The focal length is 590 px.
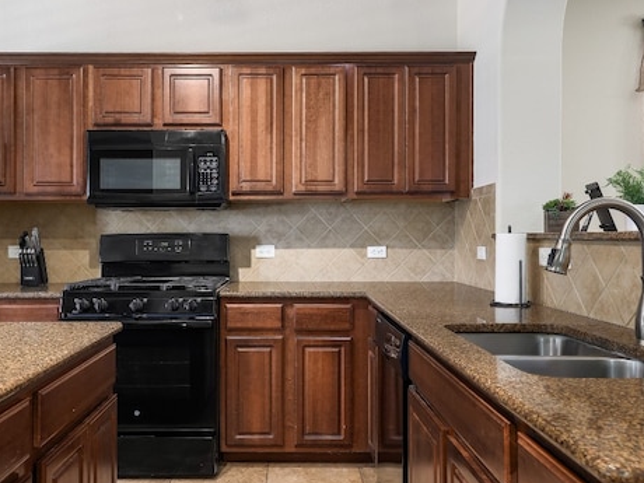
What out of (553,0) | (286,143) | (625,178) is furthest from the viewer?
(286,143)

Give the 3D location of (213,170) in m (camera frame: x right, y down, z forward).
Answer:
(-0.59, -0.39, 3.21)

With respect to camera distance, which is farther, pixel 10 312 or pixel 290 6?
pixel 290 6

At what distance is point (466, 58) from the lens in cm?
324

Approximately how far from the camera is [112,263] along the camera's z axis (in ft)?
11.7

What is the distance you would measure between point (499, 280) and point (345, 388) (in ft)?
3.53

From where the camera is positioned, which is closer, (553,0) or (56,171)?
(553,0)

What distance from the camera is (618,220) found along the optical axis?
11.1ft

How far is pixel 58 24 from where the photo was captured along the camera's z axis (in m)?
3.69

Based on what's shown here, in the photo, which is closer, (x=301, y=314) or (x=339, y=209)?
(x=301, y=314)

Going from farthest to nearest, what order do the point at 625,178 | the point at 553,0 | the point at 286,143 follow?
the point at 286,143
the point at 553,0
the point at 625,178

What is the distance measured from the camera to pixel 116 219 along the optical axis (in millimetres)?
3649

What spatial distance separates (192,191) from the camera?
127 inches

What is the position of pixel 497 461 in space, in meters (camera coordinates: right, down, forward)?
(0.33, 0.42, 1.09)

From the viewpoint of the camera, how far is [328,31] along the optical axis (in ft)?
12.0

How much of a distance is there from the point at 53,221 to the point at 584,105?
11.0ft

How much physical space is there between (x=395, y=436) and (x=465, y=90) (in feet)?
6.49

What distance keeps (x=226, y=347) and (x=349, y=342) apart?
634 millimetres

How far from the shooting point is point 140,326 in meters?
2.94

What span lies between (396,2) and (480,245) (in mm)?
1647

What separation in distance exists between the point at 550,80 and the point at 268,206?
175cm

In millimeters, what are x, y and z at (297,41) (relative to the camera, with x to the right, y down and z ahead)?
(-150, -1242, 3667)

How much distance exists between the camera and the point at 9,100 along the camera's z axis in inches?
130
